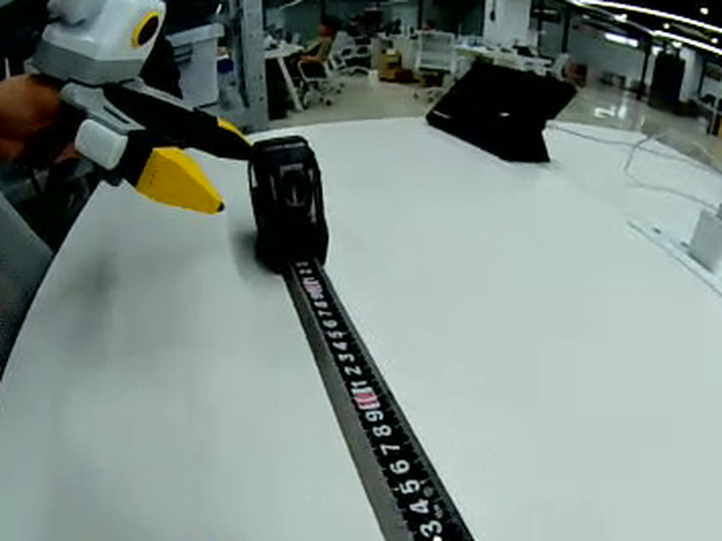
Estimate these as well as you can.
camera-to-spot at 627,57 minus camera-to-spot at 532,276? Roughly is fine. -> 408 centimetres.
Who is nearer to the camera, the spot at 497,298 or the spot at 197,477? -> The spot at 197,477.
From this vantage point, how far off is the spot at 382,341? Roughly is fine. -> 24 centimetres.
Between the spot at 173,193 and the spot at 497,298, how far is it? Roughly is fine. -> 21 centimetres.
